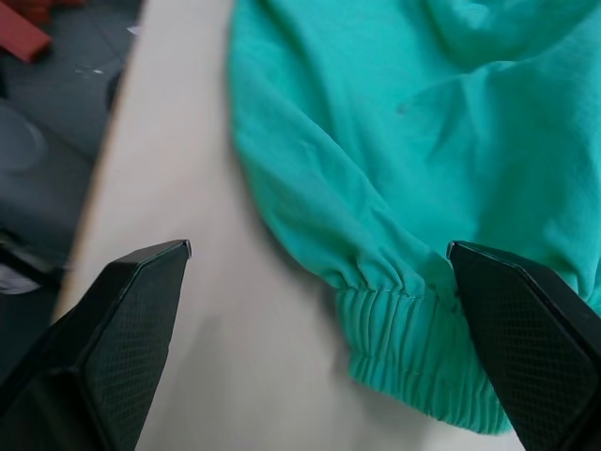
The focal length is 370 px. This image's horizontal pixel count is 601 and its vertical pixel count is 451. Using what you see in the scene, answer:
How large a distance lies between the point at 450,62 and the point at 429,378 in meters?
0.162

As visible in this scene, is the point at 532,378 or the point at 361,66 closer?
the point at 532,378

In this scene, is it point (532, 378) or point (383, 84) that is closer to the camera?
point (532, 378)

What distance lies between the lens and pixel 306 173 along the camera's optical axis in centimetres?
12.3

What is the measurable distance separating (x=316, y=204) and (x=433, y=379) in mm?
58

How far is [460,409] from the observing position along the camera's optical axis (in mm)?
89

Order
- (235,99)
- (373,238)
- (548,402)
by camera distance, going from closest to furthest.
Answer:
(548,402), (373,238), (235,99)

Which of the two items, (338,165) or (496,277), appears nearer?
(496,277)

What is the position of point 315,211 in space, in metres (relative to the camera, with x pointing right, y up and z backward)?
(0.005, 0.003, -0.113)

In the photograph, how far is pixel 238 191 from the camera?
14.6 cm

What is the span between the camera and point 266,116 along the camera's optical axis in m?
0.141

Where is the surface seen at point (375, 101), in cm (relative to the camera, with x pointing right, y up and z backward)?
(3.3, 5.2, -15.8)

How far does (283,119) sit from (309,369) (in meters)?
0.088

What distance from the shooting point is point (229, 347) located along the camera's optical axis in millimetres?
116

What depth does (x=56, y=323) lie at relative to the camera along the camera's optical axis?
63 millimetres

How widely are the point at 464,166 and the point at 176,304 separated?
0.378 ft

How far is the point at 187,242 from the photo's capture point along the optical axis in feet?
0.331

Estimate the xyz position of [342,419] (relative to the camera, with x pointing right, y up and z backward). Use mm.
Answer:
(13, -60, -112)

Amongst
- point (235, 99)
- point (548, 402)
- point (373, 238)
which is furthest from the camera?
point (235, 99)

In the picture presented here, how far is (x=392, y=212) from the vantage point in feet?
0.419

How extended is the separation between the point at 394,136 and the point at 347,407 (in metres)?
0.102

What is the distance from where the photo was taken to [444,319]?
0.304 ft
